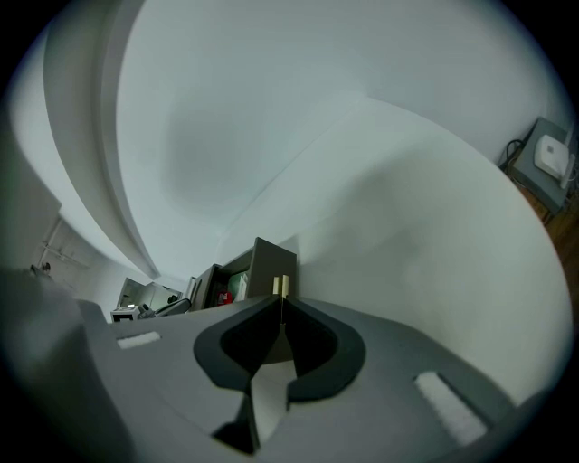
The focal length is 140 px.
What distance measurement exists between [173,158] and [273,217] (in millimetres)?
378

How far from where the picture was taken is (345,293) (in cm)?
10.9

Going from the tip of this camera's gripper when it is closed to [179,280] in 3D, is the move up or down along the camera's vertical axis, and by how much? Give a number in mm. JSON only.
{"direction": "down", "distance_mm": 1096}

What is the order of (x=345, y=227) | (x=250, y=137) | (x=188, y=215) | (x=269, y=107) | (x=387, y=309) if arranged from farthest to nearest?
(x=188, y=215) → (x=250, y=137) → (x=269, y=107) → (x=345, y=227) → (x=387, y=309)

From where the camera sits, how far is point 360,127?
174mm

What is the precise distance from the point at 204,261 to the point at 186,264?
393mm

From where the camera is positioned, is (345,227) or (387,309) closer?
(387,309)

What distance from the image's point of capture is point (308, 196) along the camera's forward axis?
211 mm

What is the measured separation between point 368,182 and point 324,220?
67mm

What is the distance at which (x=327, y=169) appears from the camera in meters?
0.200

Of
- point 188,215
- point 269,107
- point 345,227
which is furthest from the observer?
point 188,215

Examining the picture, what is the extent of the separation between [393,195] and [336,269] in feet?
0.290

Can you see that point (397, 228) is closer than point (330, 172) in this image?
Yes

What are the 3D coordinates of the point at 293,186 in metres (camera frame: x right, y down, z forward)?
(0.016, -0.081, 0.264)

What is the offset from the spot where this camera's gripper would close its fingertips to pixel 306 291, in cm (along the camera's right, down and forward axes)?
(2.9, 1.7, 3.3)

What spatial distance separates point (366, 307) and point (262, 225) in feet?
0.819

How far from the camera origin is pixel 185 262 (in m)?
1.155

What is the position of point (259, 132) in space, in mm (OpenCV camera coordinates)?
(-61, -220, 276)

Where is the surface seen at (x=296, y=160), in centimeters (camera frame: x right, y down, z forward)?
(2.6, -16.3, 31.2)

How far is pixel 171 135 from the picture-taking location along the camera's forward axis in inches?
10.41

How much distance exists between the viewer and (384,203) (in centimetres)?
11.2

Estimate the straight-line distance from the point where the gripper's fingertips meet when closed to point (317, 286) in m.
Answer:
0.049

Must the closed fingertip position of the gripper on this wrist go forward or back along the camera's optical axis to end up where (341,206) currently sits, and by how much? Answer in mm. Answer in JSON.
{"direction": "forward", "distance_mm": 45}

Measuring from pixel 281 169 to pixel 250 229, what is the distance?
0.600 feet

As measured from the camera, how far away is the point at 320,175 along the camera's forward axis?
0.679ft

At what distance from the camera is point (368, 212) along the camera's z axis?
122mm

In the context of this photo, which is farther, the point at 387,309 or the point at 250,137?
the point at 250,137
